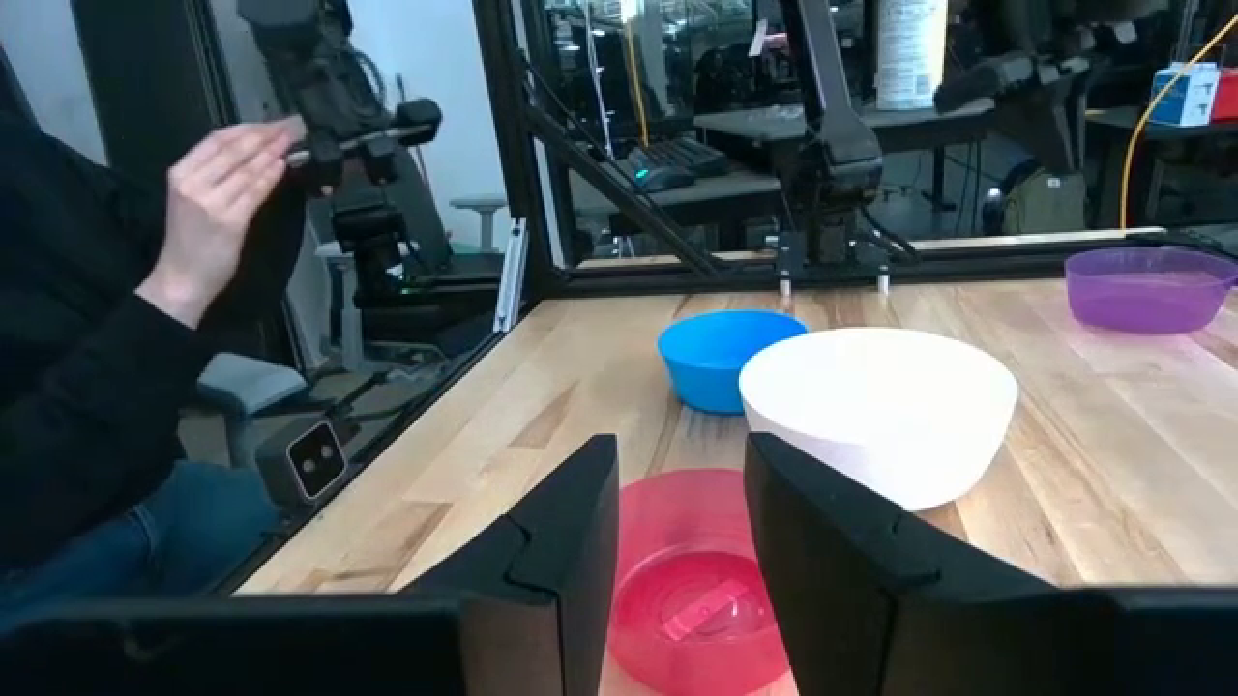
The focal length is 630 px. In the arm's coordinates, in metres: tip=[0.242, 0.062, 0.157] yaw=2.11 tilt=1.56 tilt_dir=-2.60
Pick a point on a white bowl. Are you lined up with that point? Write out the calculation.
White bowl: at (886, 399)
Spot straight below the gripper: below the image
Offset right in the image ~ 0.153 m
Offset up in the image ~ 0.303 m
Image right, in the arm's axes = (cos(yaw), sin(yaw)) = (cos(2.11), sin(2.11)) = (-0.513, 0.858)
Image up, in the arm's axes = (-sin(yaw), cos(yaw)) = (-0.858, -0.513)
Move = offset right * image right + offset up * image up = 0.153 * (-0.513, 0.858) + 0.303 * (-0.858, -0.513) = (-0.338, -0.024) m
New position = tip + move = (0.242, 0.062) + (-0.338, -0.024) = (-0.096, 0.038) m
Distance to move = sqrt((-0.338)**2 + (-0.024)**2) = 0.339 m
Lined up (within 0.02 m)? 0.339 >= 0.02, so no
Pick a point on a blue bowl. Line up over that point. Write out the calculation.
Blue bowl: at (710, 341)
Spot straight below the gripper: below the image
Offset right in the image ~ 0.046 m
Offset up in the image ~ 0.421 m
Image right, in the arm's axes = (cos(yaw), sin(yaw)) = (cos(2.11), sin(2.11)) = (-0.513, 0.858)
Image up, in the arm's axes = (-sin(yaw), cos(yaw)) = (-0.858, -0.513)
Move = offset right * image right + offset up * image up = 0.046 * (-0.513, 0.858) + 0.421 * (-0.858, -0.513) = (-0.385, -0.177) m
New position = tip + move = (0.242, 0.062) + (-0.385, -0.177) = (-0.143, -0.115) m
Distance to move = sqrt((-0.385)**2 + (-0.177)**2) = 0.424 m
Lined up before moving (within 0.02 m)? 0.424 >= 0.02, so no
